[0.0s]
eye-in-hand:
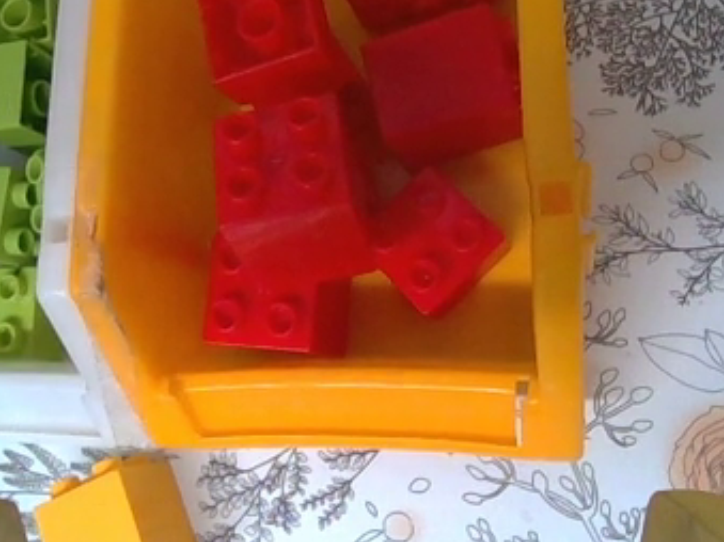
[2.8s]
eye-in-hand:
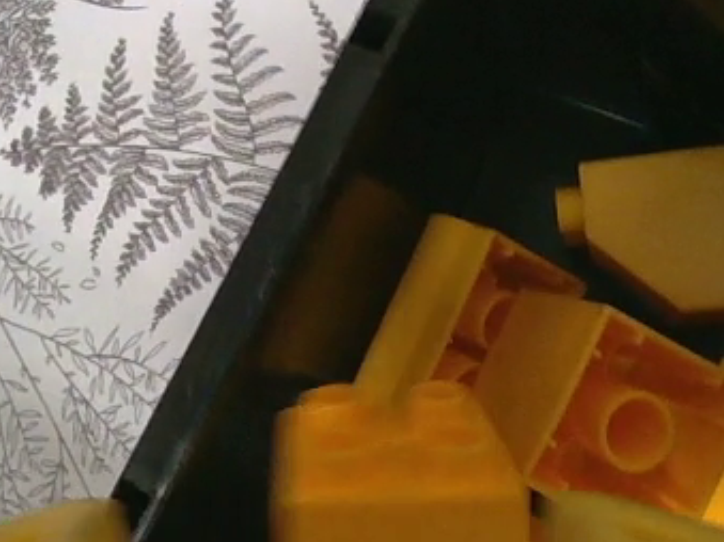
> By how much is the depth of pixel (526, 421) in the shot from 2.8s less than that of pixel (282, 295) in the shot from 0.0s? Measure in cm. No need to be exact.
8 cm
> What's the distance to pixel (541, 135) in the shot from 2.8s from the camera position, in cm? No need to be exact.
Around 20 cm
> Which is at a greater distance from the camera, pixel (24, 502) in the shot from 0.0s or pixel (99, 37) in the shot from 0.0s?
Pixel (24, 502) in the shot from 0.0s
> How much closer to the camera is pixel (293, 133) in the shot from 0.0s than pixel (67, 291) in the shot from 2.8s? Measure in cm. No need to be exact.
5 cm
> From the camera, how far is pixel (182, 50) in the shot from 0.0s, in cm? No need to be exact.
Around 24 cm
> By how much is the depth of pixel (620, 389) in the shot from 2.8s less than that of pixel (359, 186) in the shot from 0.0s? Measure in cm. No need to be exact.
8 cm
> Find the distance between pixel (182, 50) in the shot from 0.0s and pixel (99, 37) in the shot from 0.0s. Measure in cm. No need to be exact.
Around 3 cm
